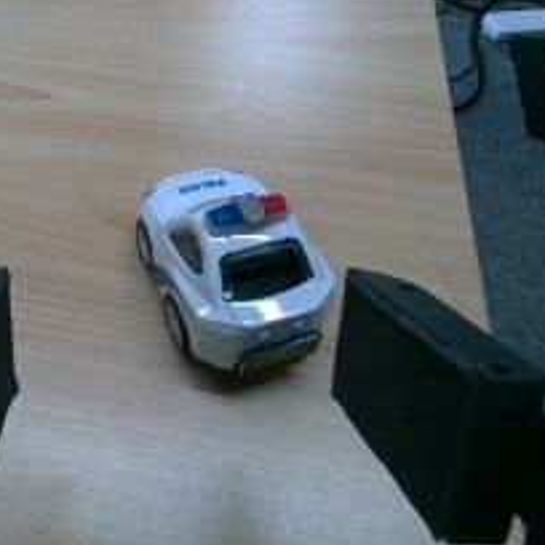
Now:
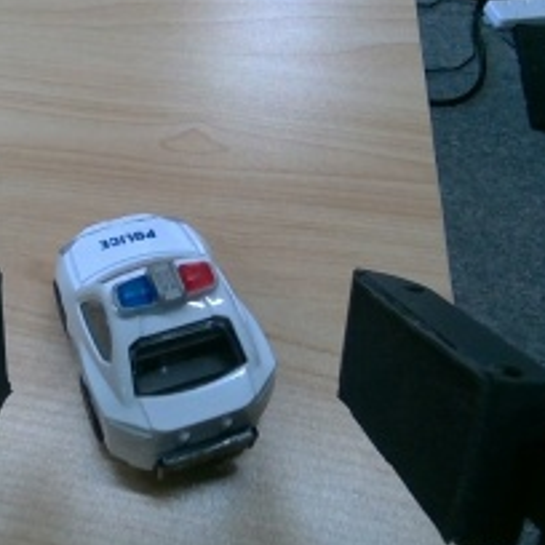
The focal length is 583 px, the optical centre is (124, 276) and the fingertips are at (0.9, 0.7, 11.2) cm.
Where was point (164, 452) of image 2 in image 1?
[245, 350]
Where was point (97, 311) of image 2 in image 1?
[187, 236]
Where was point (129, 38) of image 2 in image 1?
[181, 27]
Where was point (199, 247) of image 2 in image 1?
[263, 192]
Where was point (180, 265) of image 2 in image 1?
[259, 196]
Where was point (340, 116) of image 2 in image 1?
[371, 95]
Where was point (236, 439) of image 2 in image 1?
[305, 339]
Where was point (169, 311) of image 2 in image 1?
[251, 232]
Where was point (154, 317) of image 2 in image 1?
[241, 237]
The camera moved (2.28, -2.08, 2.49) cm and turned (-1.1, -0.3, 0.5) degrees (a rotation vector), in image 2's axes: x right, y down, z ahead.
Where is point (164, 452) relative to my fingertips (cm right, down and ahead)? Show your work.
In image 1: (245, 350)
Lens distortion: small
Without the rotation = (245, 350) rotated by (1.1, 0.3, -0.5) degrees = (249, 338)
Parallax in y = 338 - 452 = -114 px
Pixels from centre = 338 - 276 = 62 px
Depth = (focal length * move down - pixels from centre * move ahead) / parallax = (583 * (-2.08) - 62 * 2.49) / (-114) = (-1212.64 - 154.38) / (-114) = -1367.02 / (-114) = 12.0 cm
Right of the camera = (x - centre x) * depth / focal length = (164 - 124) * 12.0 / 583 = 0.8 cm
Down from the camera = (y - centre y) * depth / focal length = (452 - 276) * 12.0 / 583 = 3.6 cm
Offset = (right, down, depth) - fingertips = (0.8, 3.6, 12.0) - (0.9, 0.7, 11.2) = (-0.1, 2.9, 0.8) cm
If I closed now, would that point be between the fingertips? no
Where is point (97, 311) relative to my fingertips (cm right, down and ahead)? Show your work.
In image 1: (187, 236)
Lens distortion: small
Without the rotation = (187, 236) rotated by (1.1, 0.3, -0.5) degrees = (190, 224)
Parallax in x = 190 - 97 = 93 px
Pixels from centre = 190 - 124 = 66 px
Depth = (focal length * move right - pixels from centre * move ahead) / parallax = (583 * 2.28 - 66 * 2.49) / 93 = (1329.24 - 164.34) / 93 = 1164.9 / 93 = 12.5 cm
Right of the camera = (x - centre x) * depth / focal length = (97 - 124) * 12.5 / 583 = -0.6 cm
Down from the camera = (y - centre y) * depth / focal length = (311 - 276) * 12.5 / 583 = 0.8 cm
Offset = (right, down, depth) - fingertips = (-0.6, 0.8, 12.5) - (0.9, 0.7, 11.2) = (-1.5, 0.1, 1.3) cm
If I closed now, would that point be between the fingertips? maybe
